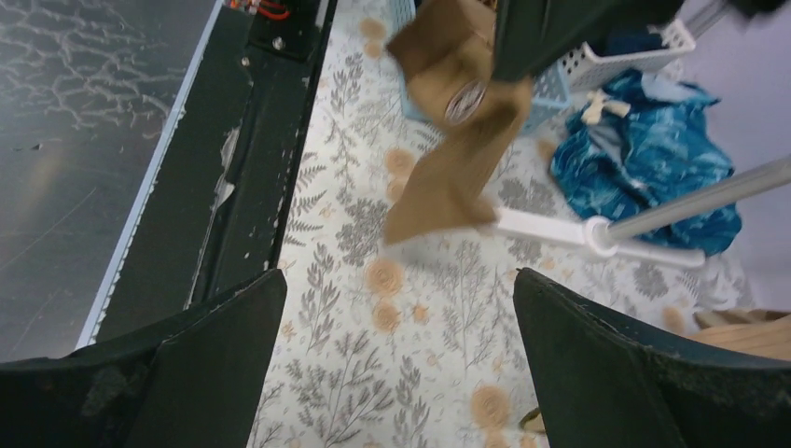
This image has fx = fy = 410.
Query: Hey, is the floral cloth located at 399,372 at most 50 centimetres away from the gripper's fingertips if you measure in a straight line? Answer in JSON.
Result: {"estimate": true}
Query: Horizontally in the frame, is the hand to the right or left of the tan sock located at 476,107? Answer in JSON.
Result: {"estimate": "left"}
Query: Which vertical direction in the frame gets the floral cloth located at 399,372 over to the tan sock? Answer in JSON.
Result: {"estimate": "up"}
Query: When the floral cloth located at 399,372 is the comparison point, does the tan sock sit closer to the camera or farther from it? Answer in JSON.
Result: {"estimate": "closer"}
